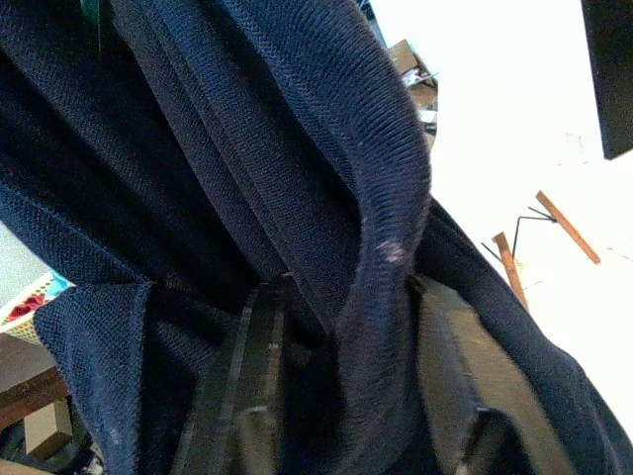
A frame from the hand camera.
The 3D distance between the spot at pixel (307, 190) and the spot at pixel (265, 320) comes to 3.0 cm.
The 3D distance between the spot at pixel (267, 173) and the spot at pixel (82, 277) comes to 4.9 cm.
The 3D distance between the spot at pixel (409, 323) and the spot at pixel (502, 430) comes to 2.4 cm.
